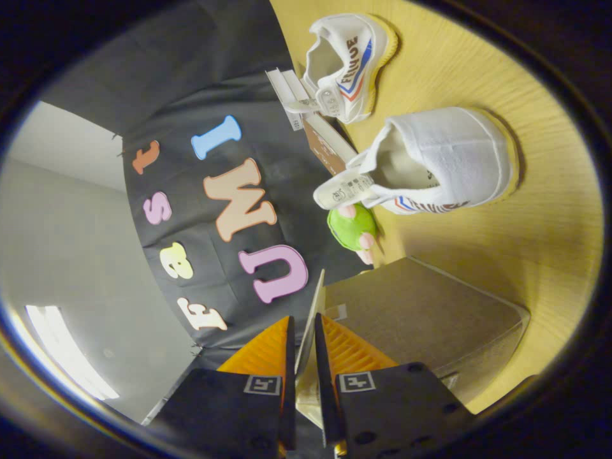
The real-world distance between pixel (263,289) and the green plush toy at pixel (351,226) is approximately 750 mm.
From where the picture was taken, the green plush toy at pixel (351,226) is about 488 mm away.
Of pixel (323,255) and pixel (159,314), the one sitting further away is pixel (159,314).
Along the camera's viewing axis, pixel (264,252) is 1018 mm out.
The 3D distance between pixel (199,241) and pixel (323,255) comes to 674 mm.
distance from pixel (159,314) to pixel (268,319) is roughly 921 mm
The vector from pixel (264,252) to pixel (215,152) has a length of 654 mm.
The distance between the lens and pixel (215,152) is 952 mm.
